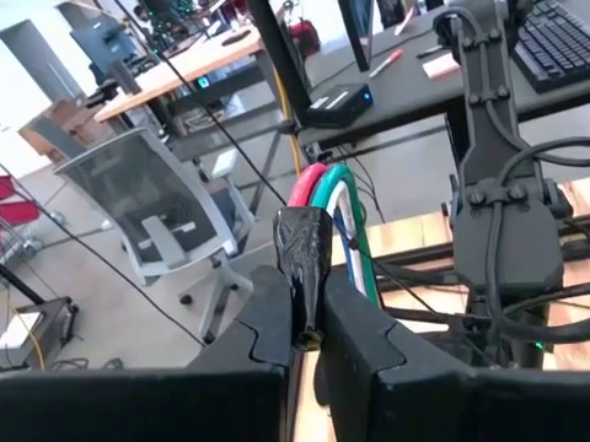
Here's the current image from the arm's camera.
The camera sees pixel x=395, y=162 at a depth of 264 centimetres.
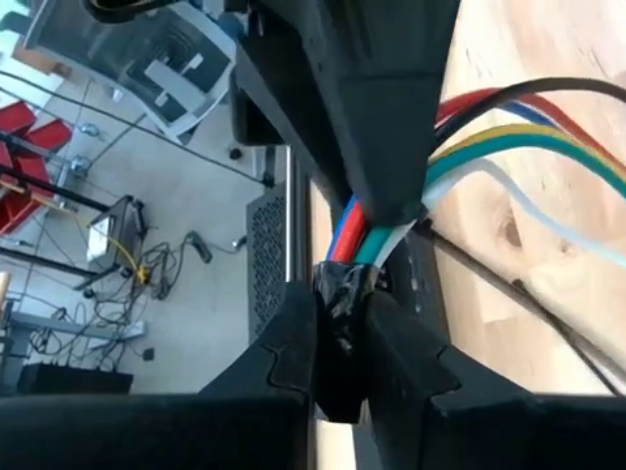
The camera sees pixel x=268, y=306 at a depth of 94 centimetres.
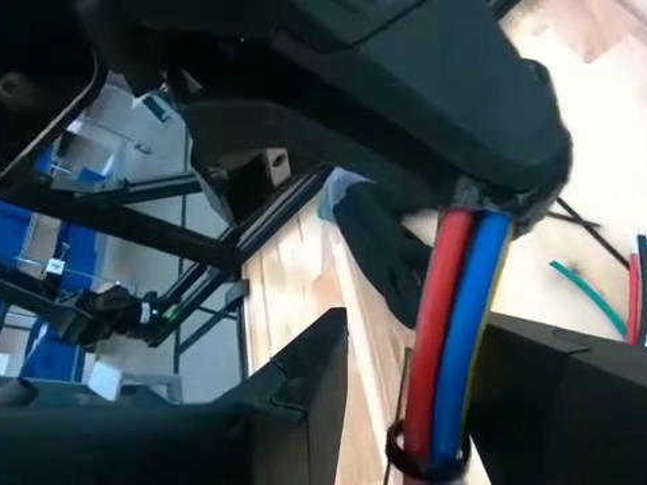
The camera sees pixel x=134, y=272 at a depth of 327 centimetres.
